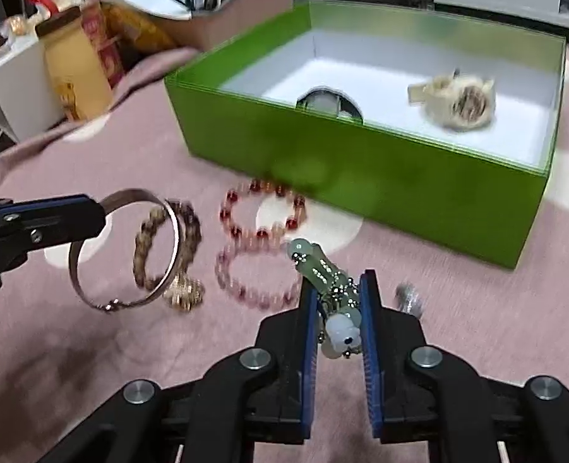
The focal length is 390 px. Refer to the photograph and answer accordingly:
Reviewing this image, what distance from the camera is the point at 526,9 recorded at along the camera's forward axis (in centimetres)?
126.0

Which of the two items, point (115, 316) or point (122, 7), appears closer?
point (115, 316)

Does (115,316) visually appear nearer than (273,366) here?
No

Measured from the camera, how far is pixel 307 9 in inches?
14.73

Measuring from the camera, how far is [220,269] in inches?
9.37

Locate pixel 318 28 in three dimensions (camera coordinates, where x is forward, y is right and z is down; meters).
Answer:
(0.388, 0.033, -0.224)

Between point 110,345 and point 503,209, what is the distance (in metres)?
0.235

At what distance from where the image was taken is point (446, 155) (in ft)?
0.559

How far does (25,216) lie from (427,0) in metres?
2.032

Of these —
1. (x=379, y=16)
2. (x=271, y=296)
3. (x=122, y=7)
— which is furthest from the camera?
(x=122, y=7)

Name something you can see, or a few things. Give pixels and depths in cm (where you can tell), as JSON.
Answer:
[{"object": "pink bead bracelet", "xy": [252, 279]}, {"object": "green box", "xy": [410, 178], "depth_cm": 19.6}, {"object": "red bead bracelet", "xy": [261, 216]}, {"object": "cream watch", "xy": [457, 99], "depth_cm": 26.9}, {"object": "pale green beaded bracelet", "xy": [328, 286]}]

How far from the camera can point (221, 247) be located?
0.835 ft

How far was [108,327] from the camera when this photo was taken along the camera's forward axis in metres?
0.226

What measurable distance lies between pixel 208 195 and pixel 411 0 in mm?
1827

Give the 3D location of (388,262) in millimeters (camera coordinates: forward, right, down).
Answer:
(222, 60, 19)

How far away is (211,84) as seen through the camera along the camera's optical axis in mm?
321

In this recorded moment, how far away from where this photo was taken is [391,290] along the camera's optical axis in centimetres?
21.0

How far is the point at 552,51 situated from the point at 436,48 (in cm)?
11.5
